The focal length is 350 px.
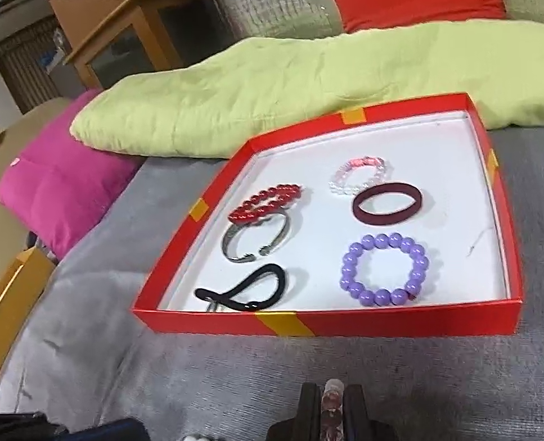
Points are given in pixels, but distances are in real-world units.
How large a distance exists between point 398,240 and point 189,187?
338 millimetres

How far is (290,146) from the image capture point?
1.351ft

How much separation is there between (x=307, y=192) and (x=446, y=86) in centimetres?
19.6

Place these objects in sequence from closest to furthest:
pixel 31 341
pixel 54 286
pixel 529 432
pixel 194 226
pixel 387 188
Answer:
pixel 529 432 → pixel 387 188 → pixel 194 226 → pixel 31 341 → pixel 54 286

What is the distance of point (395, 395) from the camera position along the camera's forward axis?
0.457ft

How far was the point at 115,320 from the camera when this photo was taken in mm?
307

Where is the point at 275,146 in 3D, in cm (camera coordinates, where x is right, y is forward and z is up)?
(0.2, 42.2, 9.1)

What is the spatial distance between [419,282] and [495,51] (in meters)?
0.312

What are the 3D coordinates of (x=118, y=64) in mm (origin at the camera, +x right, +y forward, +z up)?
(-517, 991, 543)

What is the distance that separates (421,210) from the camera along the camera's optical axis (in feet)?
0.751

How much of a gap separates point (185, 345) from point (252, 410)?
84mm

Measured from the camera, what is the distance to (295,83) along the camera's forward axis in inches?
16.56

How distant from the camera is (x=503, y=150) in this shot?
26.3 centimetres

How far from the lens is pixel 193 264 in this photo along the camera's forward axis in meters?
0.305

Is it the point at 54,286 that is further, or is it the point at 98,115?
the point at 98,115

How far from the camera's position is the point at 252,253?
274 mm

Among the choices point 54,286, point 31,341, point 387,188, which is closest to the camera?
point 387,188

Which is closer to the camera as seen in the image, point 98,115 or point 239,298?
point 239,298

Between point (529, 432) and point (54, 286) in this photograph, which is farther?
point (54, 286)

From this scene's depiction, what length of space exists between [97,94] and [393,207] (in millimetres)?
816

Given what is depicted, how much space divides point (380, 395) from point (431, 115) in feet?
0.958

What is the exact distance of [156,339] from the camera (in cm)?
25.4

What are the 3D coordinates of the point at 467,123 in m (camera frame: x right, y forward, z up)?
(0.185, 0.296, 0.107)
